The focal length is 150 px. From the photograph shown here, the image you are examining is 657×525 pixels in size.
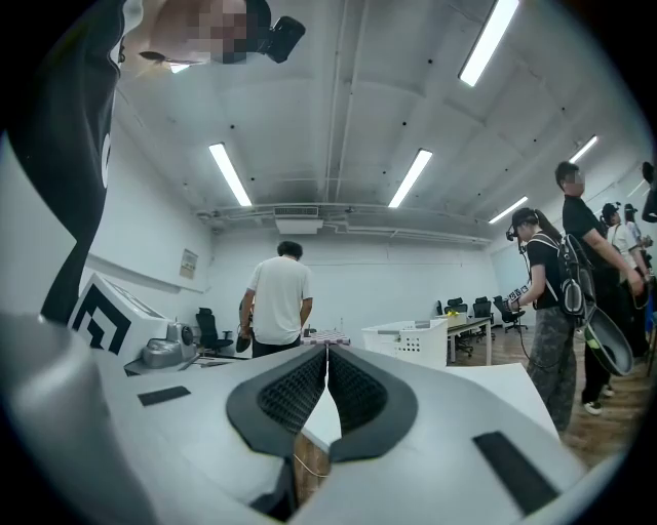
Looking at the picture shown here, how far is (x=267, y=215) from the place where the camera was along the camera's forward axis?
310.1 cm

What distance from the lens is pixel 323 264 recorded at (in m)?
3.481

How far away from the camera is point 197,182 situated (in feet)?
7.338

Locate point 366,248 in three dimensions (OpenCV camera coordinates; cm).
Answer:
(93.0, -43.3, 367.0)

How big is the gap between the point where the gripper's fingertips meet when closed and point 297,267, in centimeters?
124.6

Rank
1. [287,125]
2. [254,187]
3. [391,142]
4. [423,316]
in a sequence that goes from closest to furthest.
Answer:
[287,125] < [391,142] < [254,187] < [423,316]

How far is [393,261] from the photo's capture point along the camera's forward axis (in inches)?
143.01

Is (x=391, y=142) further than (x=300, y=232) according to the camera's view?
No

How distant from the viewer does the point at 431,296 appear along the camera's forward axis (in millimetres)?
3438

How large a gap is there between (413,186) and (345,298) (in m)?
3.018

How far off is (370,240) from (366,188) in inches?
49.08

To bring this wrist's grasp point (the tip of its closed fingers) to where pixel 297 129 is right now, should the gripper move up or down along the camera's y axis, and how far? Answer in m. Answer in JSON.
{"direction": "up", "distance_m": 2.038}

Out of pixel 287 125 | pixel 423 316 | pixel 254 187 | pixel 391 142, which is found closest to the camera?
pixel 287 125

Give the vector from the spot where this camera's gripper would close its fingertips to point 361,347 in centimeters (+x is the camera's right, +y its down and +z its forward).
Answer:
(72.0, 167.6, 295.9)

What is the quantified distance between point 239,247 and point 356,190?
3.039 m

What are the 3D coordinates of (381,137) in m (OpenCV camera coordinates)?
(0.871, -2.128, 2.050)

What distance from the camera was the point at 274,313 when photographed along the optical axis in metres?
1.190

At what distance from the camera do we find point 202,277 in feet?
9.696

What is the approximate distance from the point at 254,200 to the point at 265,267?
2.578 m

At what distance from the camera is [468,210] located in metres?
3.625

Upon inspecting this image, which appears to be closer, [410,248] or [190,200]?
[190,200]

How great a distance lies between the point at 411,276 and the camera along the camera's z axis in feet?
11.673

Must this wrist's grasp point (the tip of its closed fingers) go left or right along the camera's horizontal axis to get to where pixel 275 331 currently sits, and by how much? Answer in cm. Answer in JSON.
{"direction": "left", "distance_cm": 42.0}

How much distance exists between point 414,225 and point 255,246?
408.7 centimetres

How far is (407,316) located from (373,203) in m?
2.869

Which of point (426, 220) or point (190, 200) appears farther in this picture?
point (426, 220)

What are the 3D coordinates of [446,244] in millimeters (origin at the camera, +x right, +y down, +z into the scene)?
(3462, -651, 3909)
